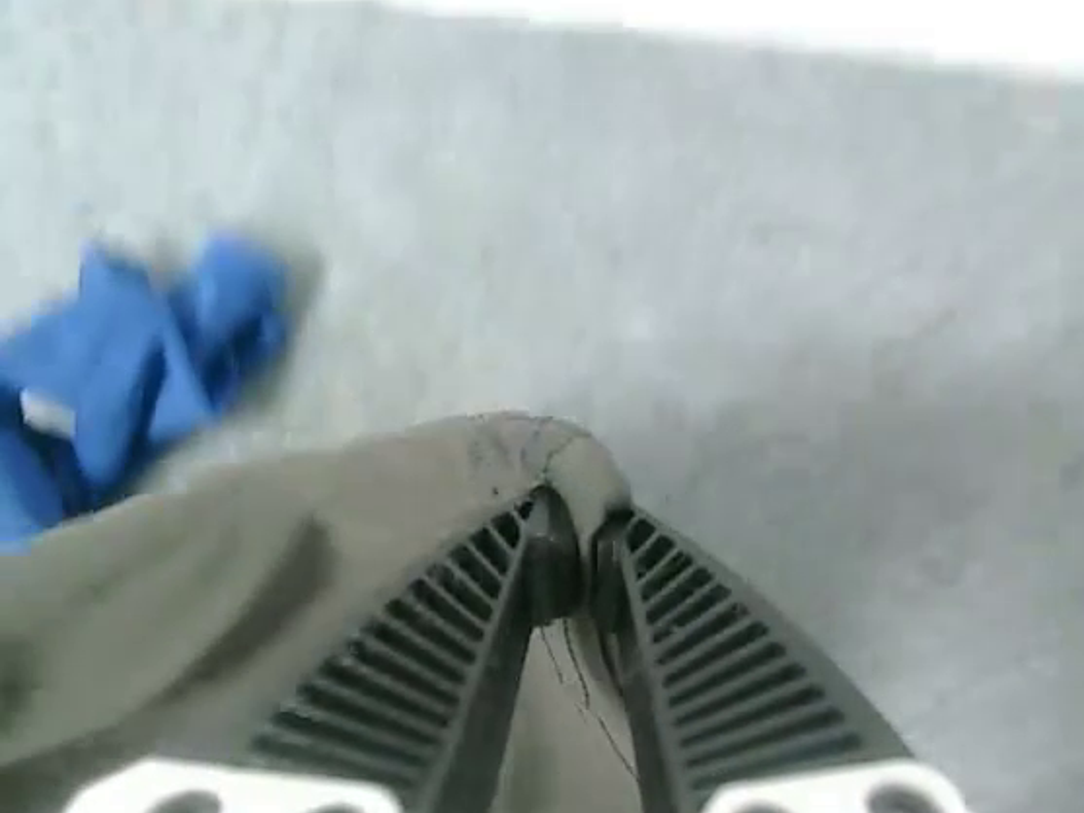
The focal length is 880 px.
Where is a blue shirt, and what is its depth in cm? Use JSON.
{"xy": [127, 362], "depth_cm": 30.7}
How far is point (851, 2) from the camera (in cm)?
36.7
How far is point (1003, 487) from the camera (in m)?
0.299
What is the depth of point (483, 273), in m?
0.356
